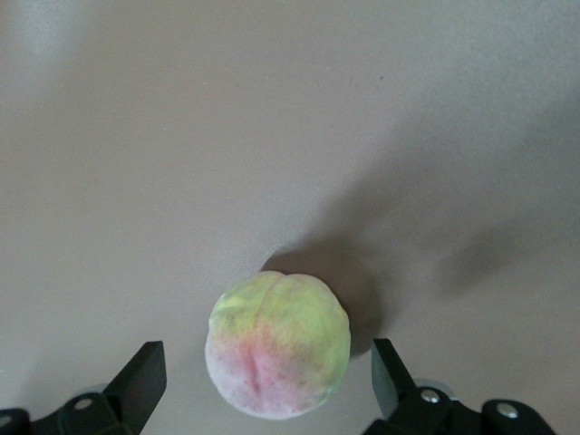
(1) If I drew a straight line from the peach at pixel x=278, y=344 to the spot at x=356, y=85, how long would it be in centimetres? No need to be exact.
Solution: Straight line: 13 centimetres.
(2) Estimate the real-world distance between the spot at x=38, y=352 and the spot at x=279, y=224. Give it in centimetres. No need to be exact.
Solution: About 30 centimetres apart.
